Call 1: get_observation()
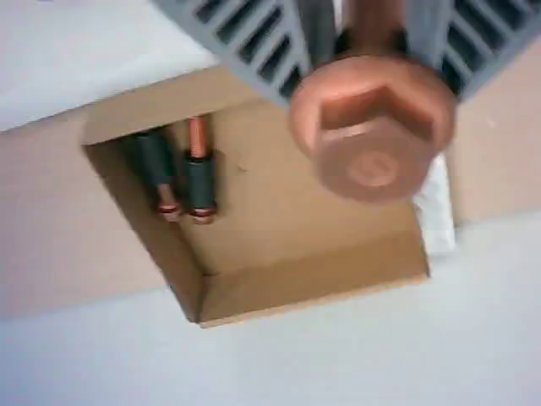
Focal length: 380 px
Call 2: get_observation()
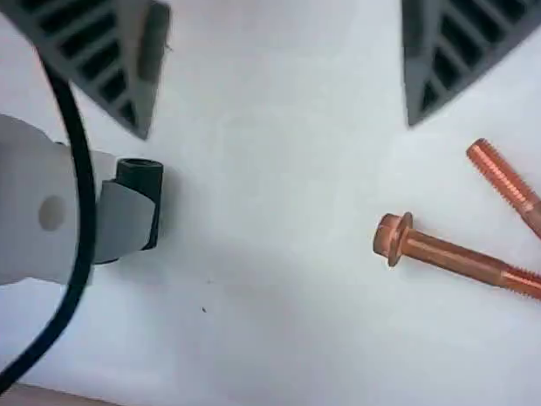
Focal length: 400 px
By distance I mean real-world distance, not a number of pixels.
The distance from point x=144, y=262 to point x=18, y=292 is 7.7 cm.
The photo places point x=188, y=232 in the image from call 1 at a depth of 38.8 cm.
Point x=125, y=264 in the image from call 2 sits 25.5 cm from the camera.
